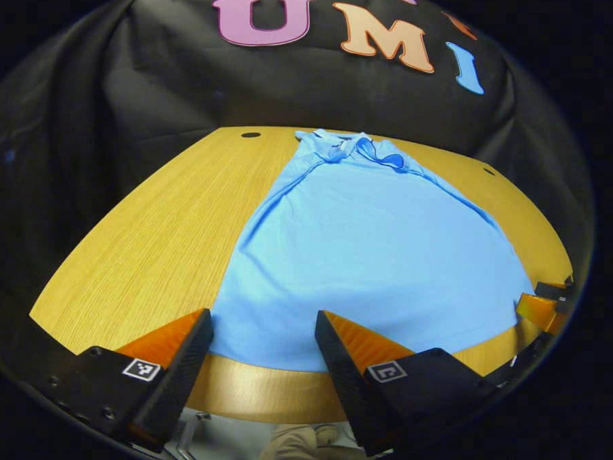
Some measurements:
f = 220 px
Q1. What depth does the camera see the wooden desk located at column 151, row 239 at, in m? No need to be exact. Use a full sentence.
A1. The estimated depth of the wooden desk located at column 151, row 239 from the camera is 0.18 meters.

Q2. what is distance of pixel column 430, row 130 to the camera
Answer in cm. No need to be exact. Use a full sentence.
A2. In camera coordinates, pixel column 430, row 130 has a depth of 60 centimeters.

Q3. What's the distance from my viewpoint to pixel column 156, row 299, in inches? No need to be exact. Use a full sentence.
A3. In this image, the depth of pixel column 156, row 299 is roughly 5 inches.

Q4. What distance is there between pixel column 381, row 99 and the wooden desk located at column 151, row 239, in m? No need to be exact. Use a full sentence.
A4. As the crow flies, pixel column 381, row 99 to the wooden desk located at column 151, row 239 is 0.73 meters.

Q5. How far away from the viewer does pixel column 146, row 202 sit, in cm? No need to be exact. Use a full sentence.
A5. From the lens, pixel column 146, row 202 is about 24 centimeters away.

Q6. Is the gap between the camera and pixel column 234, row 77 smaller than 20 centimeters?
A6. no

